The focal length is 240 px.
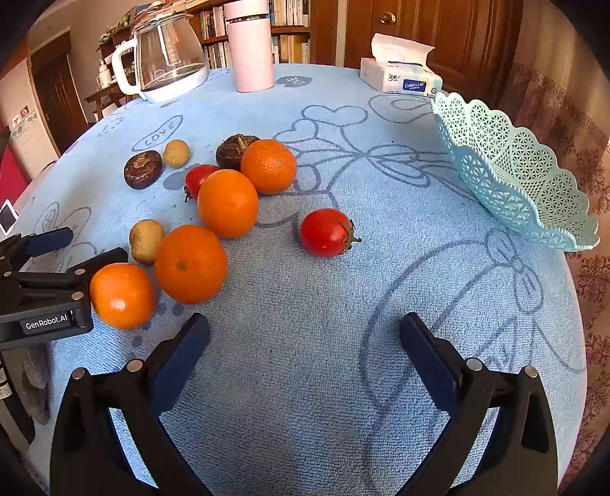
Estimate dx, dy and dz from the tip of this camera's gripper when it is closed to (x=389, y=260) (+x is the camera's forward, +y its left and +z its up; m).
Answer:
(0.001, -0.049, 0.031)

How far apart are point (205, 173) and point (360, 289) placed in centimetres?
12.4

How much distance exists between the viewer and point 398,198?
0.520ft

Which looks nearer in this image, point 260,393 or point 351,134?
point 260,393

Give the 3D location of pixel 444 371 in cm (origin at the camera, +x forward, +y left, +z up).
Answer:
(6.2, -4.9, -4.2)

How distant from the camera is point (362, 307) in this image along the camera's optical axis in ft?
0.37

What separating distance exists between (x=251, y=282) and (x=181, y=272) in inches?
1.55

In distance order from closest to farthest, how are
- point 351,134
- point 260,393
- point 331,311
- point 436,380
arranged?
point 436,380 < point 260,393 < point 331,311 < point 351,134

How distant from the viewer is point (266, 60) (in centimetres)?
26.8

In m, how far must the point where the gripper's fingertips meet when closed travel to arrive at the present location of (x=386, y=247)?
0.06

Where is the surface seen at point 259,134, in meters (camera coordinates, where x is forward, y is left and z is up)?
(0.211, 0.043, 0.115)

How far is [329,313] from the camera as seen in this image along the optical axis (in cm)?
11.3

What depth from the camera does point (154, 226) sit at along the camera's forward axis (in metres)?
0.12

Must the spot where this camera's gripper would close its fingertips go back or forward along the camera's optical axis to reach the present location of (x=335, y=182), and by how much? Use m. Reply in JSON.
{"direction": "forward", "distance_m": 0.038}

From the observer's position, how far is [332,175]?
172 mm

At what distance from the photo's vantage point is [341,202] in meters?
0.15

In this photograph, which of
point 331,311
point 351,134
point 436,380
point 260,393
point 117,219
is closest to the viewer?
point 436,380

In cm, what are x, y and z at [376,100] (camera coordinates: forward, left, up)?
(26.9, -10.4, 21.1)

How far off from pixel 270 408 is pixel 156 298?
0.290ft

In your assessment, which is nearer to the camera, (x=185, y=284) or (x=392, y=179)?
(x=185, y=284)

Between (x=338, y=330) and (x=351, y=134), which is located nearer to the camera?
(x=338, y=330)

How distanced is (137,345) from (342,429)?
0.11m

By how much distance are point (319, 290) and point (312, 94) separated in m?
0.28

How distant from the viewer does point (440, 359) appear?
0.218 feet

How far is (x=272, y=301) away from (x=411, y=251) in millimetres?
88

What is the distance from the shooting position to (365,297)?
117 mm

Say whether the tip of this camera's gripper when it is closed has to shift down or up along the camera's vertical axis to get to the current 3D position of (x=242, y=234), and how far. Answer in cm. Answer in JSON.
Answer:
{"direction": "up", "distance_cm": 4.6}
